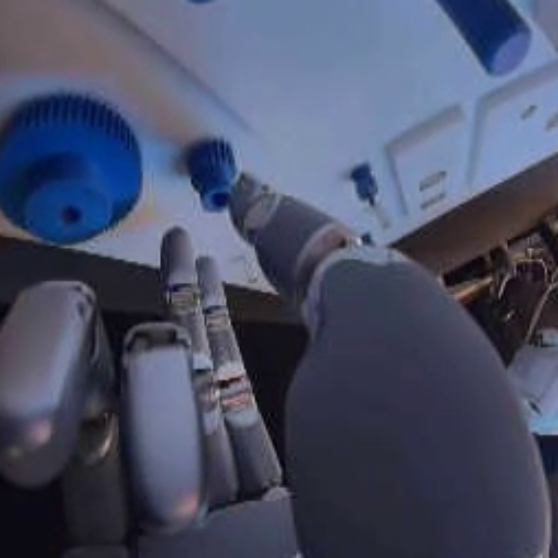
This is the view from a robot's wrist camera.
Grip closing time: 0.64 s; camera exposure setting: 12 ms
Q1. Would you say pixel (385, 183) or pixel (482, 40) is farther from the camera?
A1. pixel (385, 183)

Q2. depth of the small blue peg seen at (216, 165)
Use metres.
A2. 0.126

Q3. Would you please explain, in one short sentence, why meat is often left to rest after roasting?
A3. Resting helps the meat keep more of its juices when it is cut.

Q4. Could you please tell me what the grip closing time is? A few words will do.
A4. It is 0.64 s.

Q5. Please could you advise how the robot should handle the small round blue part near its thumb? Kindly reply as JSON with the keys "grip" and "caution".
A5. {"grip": "Pinch it gently between the thumb and a finger", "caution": "Avoid squeezing hard or knocking the neighbouring parts"}

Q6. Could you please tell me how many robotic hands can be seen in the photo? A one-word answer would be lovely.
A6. One

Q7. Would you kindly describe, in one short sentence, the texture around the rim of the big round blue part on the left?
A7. Its rim has a row of evenly spaced ridges, like teeth.

